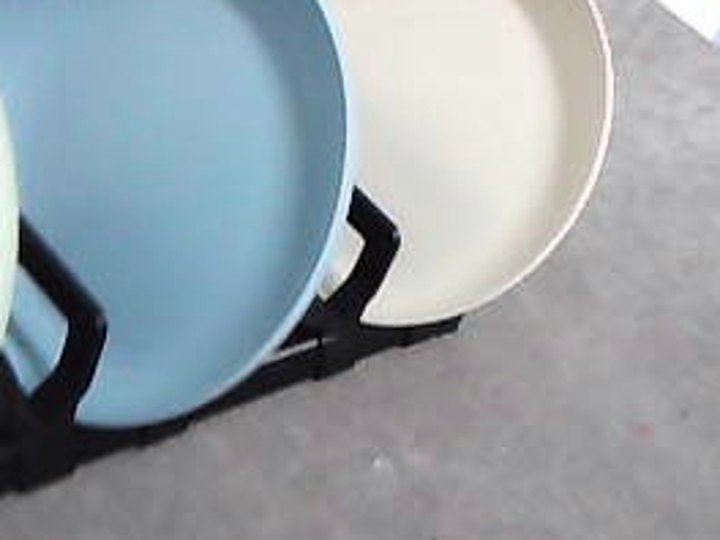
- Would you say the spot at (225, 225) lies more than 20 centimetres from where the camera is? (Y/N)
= Y.
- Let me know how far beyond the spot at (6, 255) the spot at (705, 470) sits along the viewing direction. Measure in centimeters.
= 24.6
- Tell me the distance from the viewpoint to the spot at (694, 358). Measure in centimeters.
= 68.8
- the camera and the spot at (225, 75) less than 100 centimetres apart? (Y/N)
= Y.
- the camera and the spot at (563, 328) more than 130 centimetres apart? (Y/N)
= N.
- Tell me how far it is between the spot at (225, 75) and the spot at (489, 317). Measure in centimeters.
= 23.1
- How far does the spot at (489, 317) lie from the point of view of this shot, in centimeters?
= 65.6
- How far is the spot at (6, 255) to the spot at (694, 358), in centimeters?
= 43.5
